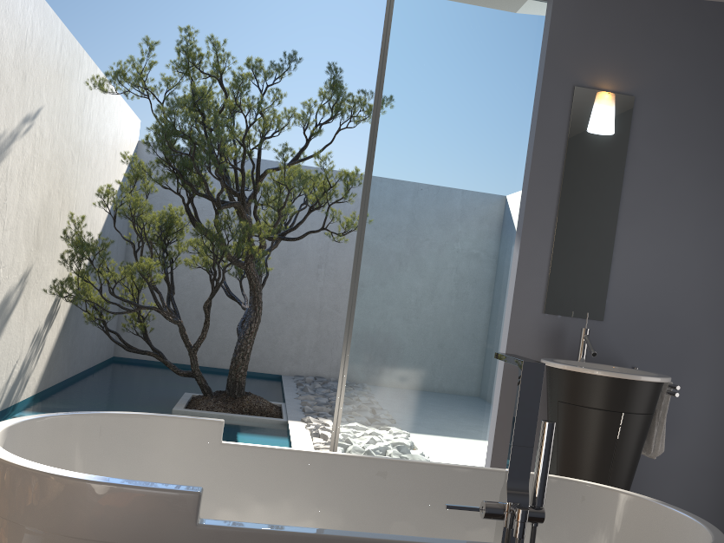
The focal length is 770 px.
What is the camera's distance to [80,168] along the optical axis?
7178 millimetres

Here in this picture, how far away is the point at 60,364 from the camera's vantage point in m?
7.20

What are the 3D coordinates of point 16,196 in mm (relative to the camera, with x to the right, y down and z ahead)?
(-2443, -525, 5511)

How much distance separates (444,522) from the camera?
102 inches

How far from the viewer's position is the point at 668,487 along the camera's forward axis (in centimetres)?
436

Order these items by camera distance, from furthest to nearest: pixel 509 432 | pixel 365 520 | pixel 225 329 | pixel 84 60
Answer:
pixel 225 329 > pixel 84 60 > pixel 509 432 > pixel 365 520

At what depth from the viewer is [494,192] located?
437cm

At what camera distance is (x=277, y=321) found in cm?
1004

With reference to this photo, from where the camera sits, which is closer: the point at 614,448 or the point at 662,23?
the point at 614,448

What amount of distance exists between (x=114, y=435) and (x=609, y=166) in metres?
3.09

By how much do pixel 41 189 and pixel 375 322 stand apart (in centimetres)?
326

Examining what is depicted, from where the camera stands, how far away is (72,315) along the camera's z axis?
746 centimetres

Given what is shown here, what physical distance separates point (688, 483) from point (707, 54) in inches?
97.1

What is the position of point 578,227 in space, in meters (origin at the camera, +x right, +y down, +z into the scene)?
(1.21, -0.24, 4.30)

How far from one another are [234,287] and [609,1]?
661cm

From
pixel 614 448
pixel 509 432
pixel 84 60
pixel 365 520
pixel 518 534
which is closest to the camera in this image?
pixel 518 534

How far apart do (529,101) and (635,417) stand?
187 cm

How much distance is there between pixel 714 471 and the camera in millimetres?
4399

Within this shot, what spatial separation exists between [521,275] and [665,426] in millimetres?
1112

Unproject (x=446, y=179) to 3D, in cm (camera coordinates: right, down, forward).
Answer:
(48, -52, 435)

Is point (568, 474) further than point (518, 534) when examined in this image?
Yes

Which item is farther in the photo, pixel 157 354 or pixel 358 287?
pixel 157 354

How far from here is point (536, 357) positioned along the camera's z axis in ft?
14.0
